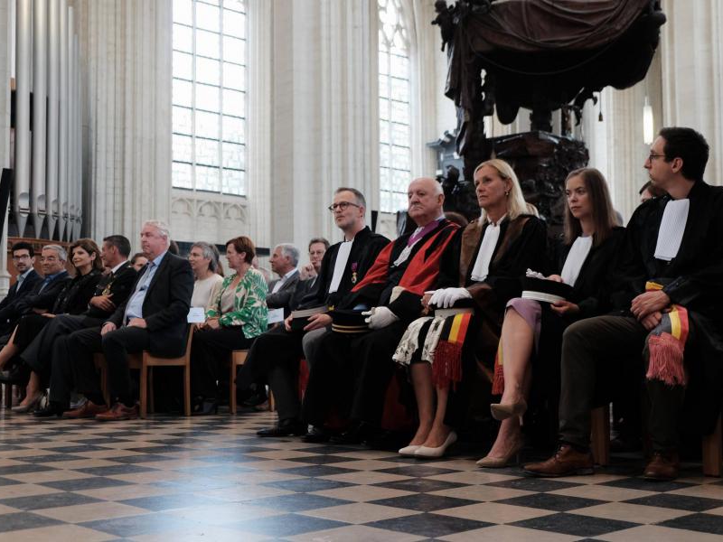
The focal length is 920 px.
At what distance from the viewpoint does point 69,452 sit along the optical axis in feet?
15.1

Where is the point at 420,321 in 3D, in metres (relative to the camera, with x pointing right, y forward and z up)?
(0.30, 4.60, -0.25)

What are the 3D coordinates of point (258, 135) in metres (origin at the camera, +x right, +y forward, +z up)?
(-2.38, 21.29, 3.13)

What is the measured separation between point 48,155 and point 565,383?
13.2 metres

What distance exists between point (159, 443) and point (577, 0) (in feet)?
16.4

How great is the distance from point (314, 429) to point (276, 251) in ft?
11.4

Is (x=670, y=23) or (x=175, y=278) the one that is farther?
(x=670, y=23)

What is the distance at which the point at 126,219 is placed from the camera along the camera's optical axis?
54.8 feet

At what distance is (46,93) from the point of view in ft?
51.0

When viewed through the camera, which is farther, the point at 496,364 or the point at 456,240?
the point at 456,240

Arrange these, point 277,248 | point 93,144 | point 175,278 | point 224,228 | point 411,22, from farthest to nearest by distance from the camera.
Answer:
point 411,22 → point 224,228 → point 93,144 → point 277,248 → point 175,278

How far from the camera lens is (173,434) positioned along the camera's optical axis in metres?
5.55

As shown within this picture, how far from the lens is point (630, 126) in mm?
24416

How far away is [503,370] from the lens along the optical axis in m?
4.14

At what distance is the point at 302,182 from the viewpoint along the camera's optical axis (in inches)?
491

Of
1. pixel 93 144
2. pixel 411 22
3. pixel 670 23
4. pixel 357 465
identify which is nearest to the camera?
pixel 357 465

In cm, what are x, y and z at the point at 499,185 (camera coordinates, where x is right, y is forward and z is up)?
(70, 470, 44)

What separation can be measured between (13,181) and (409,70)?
13.3 metres

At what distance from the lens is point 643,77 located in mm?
8223

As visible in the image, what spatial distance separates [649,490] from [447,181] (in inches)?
219

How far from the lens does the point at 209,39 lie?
20.8m

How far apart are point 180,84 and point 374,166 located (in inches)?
328

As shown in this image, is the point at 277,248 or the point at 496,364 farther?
the point at 277,248
